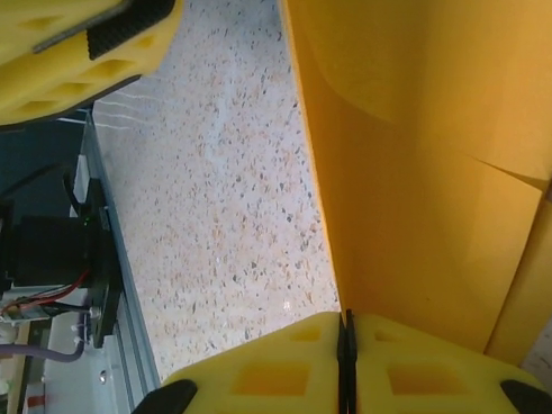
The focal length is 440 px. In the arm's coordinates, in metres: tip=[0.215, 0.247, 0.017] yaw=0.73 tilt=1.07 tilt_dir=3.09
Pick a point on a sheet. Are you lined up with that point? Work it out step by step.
Sheet: pixel (452, 65)
Spot straight below the gripper: (394, 328)
Offset right in the picture ≈ 0.024 m
Offset up in the picture ≈ 0.055 m
Picture right, in the arm's axes = (cos(yaw), sin(yaw)) = (cos(0.73), sin(0.73)) = (0.745, 0.667)
Picture up, in the arm's axes = (-sin(yaw), cos(yaw)) = (-0.667, 0.745)
Move = offset right × picture right + offset up × picture up = 0.024 × (0.745, 0.667) + 0.055 × (-0.667, 0.745) = (-0.019, 0.057) m
Goal = tip + move = (0.215, 0.247) + (-0.019, 0.057) = (0.196, 0.304) m
Distance to move = √((-0.019)² + 0.057²) = 0.060 m
Lined up (within 0.02 m)? 0.060 ≥ 0.02, so no
